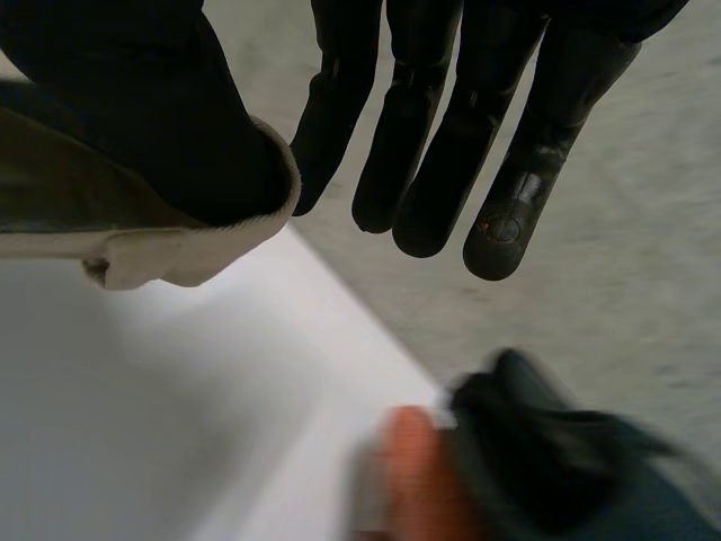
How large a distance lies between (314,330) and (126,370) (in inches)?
7.87

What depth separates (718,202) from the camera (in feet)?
1.494

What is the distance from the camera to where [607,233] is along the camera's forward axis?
0.483 metres

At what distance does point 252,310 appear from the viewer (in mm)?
340

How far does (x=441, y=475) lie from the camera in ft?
0.663

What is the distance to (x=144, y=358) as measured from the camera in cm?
22.5

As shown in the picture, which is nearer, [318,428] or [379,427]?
[318,428]

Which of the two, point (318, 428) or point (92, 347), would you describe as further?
point (318, 428)

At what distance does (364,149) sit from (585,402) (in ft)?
1.301

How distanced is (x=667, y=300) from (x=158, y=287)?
507mm

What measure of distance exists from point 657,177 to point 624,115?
0.243 feet

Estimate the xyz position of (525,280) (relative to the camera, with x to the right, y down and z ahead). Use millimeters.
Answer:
(194, 15, 510)

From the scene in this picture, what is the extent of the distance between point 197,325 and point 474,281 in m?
0.343

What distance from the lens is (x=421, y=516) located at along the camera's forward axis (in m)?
0.190

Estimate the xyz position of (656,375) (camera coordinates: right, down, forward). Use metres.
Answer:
(0.338, 0.123, 0.495)

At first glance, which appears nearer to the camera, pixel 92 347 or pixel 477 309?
pixel 92 347

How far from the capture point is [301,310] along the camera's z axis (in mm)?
406

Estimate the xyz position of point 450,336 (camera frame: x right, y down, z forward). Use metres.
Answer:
(0.113, 0.084, 0.540)

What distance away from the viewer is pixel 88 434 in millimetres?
176

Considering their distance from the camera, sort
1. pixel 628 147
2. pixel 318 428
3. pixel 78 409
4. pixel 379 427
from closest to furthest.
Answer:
pixel 78 409
pixel 318 428
pixel 379 427
pixel 628 147

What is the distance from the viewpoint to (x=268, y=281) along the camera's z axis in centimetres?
39.8

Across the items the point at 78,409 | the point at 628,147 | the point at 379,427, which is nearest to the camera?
the point at 78,409

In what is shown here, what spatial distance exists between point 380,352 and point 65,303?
327 millimetres
